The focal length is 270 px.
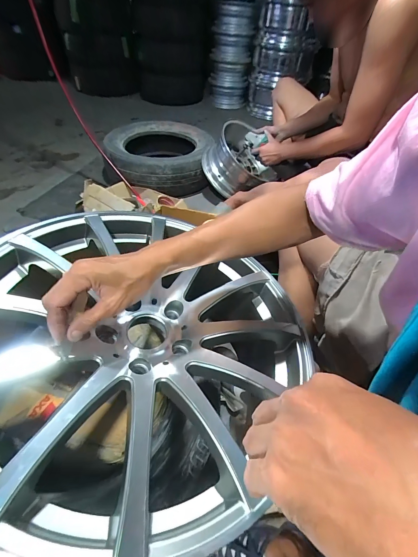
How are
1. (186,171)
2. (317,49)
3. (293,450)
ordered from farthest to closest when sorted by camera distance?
(317,49)
(186,171)
(293,450)

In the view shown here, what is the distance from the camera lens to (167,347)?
1.299 feet

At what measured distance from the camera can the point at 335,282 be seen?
0.481m

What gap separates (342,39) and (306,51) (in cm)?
130.9

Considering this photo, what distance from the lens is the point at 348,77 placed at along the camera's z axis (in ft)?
2.993

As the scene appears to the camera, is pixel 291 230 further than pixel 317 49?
No

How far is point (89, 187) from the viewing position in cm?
101.9

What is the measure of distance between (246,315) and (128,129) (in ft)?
4.357

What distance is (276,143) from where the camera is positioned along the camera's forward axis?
1033 mm

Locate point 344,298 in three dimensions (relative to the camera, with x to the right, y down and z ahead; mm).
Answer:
(238, 35, 470)

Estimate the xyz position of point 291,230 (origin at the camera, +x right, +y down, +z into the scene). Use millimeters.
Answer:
(114, -65, 366)

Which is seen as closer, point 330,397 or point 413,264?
point 330,397

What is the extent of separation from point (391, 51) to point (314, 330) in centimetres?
70.4

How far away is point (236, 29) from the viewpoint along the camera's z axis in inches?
79.93

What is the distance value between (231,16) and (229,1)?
90 mm

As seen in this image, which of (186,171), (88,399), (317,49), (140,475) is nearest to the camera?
(140,475)

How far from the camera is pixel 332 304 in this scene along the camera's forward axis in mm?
482

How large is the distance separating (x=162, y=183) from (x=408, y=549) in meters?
1.255

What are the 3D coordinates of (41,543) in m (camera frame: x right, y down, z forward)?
(-0.131, 0.208, 0.209)

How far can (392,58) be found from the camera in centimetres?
65.8

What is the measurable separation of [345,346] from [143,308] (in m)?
0.348

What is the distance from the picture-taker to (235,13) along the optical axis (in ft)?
6.512

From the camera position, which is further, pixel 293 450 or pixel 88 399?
pixel 88 399
